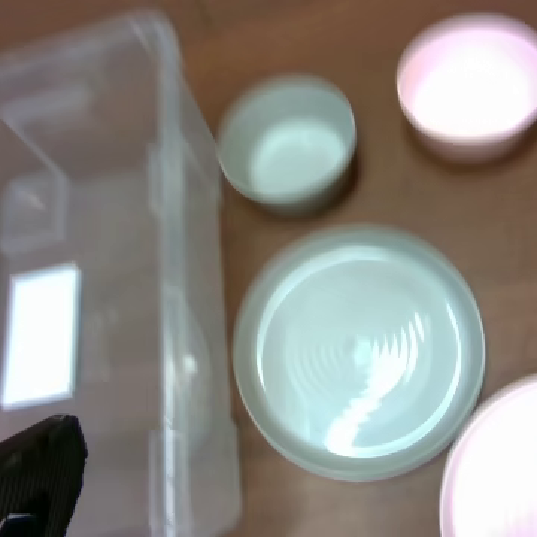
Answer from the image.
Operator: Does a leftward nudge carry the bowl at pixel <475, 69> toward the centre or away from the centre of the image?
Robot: toward the centre
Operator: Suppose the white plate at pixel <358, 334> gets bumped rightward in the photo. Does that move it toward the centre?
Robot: no
